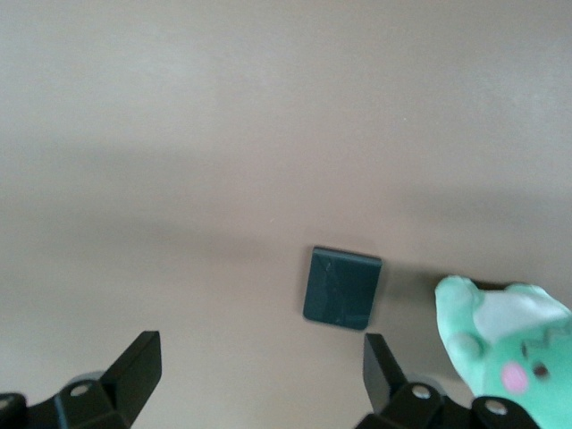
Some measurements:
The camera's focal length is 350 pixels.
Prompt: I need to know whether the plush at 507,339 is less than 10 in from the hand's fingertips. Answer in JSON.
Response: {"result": true}

